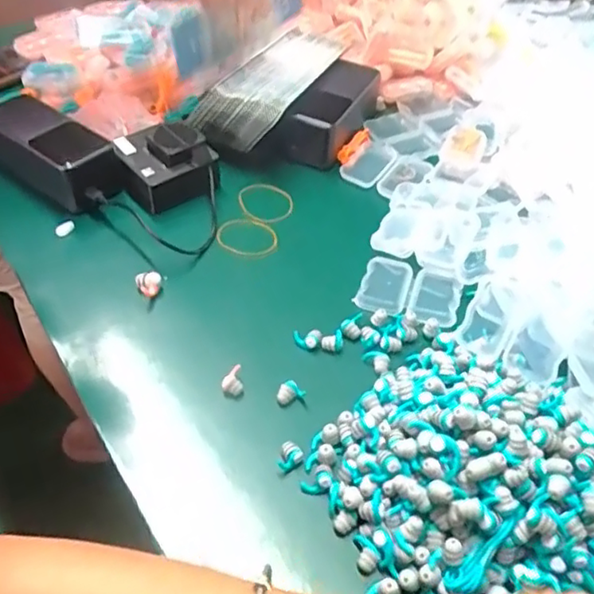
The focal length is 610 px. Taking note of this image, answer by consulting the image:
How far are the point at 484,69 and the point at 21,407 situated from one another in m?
0.96

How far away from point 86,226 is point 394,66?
37.6cm

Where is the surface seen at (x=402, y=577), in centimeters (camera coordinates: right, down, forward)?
(5.4, 14.5, 31.8)

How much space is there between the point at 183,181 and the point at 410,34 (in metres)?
0.32

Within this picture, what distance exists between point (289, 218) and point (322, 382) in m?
0.16

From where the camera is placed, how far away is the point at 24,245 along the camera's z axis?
50.6 centimetres

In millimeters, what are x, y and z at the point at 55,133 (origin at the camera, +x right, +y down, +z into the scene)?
(-206, -140, 516)

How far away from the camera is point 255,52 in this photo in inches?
23.53

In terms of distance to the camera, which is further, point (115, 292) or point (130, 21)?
point (130, 21)

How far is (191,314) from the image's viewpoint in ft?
1.49

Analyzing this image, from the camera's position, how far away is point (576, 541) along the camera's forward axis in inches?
12.52

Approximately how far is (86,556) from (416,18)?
645 millimetres

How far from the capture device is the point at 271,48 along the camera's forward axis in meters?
0.61

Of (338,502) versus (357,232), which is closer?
(338,502)

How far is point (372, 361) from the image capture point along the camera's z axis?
0.42 metres

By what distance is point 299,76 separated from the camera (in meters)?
0.55

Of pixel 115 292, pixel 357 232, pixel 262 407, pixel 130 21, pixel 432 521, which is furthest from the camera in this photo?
pixel 130 21

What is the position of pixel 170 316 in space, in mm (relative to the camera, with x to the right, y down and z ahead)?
(-93, 14, 448)

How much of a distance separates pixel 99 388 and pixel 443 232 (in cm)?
28.3

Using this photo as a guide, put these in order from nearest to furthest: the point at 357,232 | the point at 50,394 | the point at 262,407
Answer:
the point at 262,407
the point at 357,232
the point at 50,394

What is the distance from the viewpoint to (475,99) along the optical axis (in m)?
0.64

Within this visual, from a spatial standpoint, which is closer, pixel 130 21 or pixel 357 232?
pixel 357 232

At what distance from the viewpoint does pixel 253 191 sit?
537 mm
